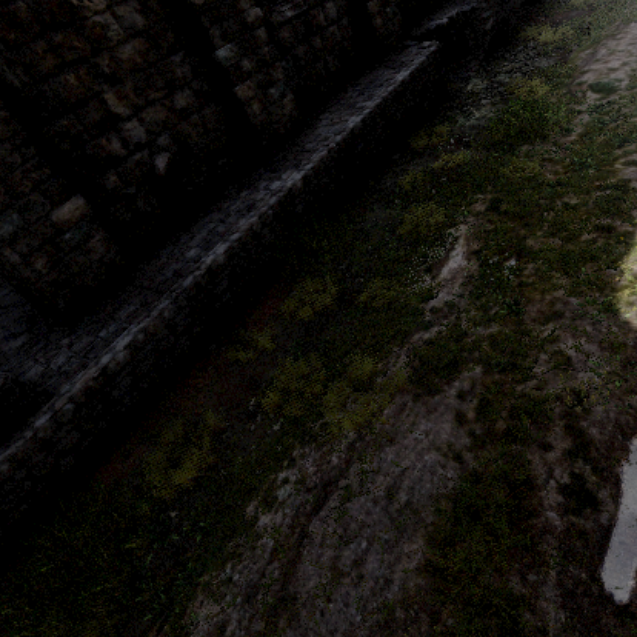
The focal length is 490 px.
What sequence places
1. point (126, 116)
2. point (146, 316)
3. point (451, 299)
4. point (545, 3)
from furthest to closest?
point (545, 3)
point (126, 116)
point (146, 316)
point (451, 299)

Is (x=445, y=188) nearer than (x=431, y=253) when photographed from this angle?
No

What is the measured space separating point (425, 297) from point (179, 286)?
348cm

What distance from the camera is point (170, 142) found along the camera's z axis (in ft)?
28.1

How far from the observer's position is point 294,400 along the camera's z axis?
5746 mm

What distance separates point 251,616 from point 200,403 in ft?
9.39

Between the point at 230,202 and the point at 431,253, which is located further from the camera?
the point at 230,202

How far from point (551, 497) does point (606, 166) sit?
542 cm

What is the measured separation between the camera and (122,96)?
25.8ft

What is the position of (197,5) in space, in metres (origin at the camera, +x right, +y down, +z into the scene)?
(-1.96, -5.17, 7.99)

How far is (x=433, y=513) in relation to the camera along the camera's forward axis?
4.26 metres

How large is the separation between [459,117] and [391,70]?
2.10 metres

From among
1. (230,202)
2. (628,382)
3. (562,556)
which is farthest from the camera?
(230,202)

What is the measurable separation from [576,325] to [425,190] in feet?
13.9

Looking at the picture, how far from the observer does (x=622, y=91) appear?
8.50 m

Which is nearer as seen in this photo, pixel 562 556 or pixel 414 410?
pixel 562 556

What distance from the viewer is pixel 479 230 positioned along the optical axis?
273 inches

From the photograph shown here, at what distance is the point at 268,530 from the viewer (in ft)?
15.6

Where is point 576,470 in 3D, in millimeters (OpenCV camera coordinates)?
(2159, 1254, 4025)

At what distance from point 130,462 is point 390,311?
371cm

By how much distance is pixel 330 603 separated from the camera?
4071mm

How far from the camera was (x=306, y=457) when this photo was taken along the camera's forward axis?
17.0 ft

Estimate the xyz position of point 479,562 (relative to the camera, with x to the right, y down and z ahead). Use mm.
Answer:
(1241, 1849, 3783)
